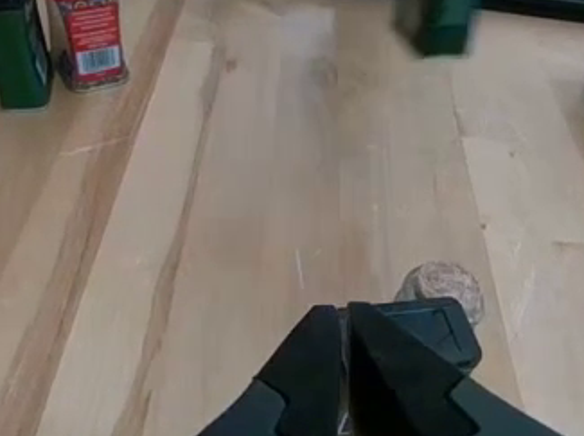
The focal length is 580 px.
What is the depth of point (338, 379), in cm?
7.4
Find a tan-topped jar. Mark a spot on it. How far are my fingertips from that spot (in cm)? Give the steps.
Where the fingertips would meet: pixel (340, 325), depth ≈ 10.9 cm
Tan-topped jar: pixel (437, 282), depth ≈ 27.2 cm
Ahead = object depth - fingertip depth = 27.2 - 10.9 = 16.3 cm
Right of the fingertips ≈ 6.1 cm
Down from the fingertips ≈ 0.8 cm
Distance = sqrt(ahead^2 + right^2 + down^2) = sqrt(16.3^2 + 6.1^2 + 0.8^2) = 17.4 cm
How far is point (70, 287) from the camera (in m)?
0.316
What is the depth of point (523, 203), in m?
0.400
